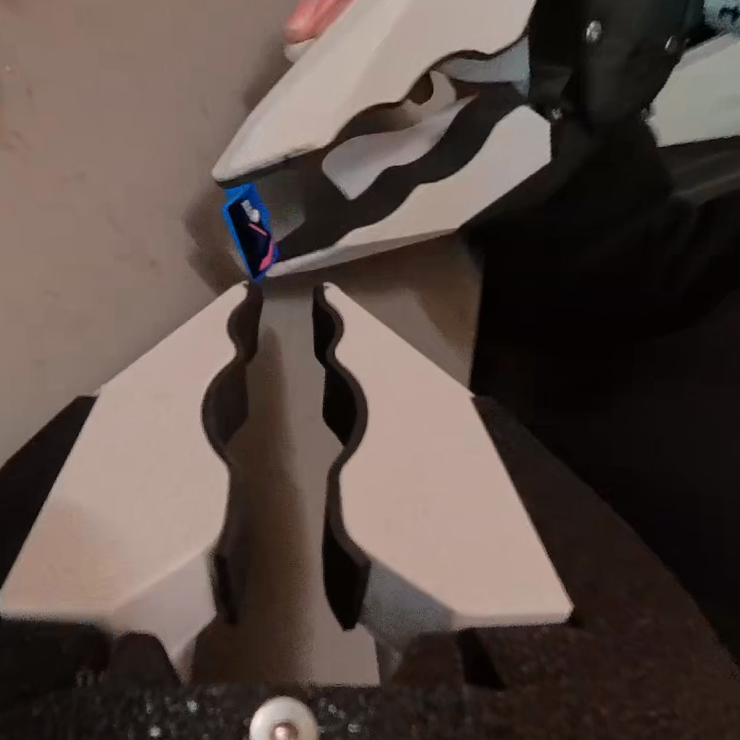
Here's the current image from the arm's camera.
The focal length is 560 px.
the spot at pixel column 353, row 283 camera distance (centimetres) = 22.3
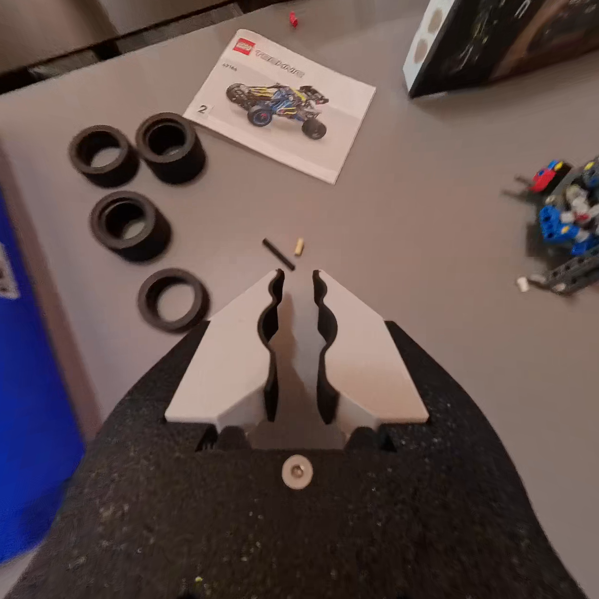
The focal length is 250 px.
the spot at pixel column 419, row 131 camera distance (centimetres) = 21.8
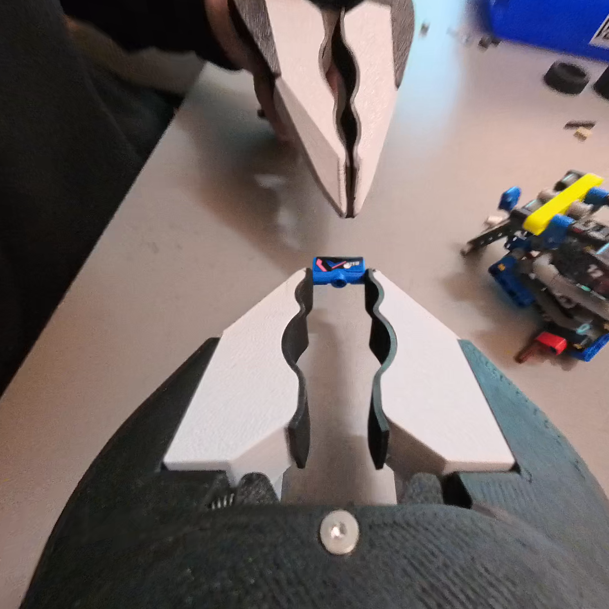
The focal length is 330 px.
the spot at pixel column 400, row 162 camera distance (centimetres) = 25.6
